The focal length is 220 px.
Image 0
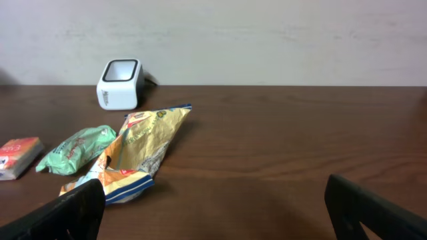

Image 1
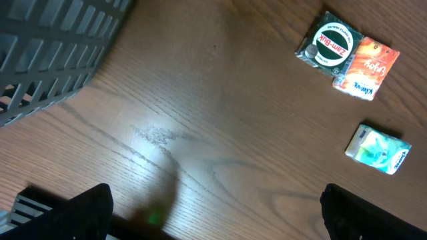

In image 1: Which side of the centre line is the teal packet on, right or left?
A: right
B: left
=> A
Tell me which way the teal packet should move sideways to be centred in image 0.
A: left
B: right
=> B
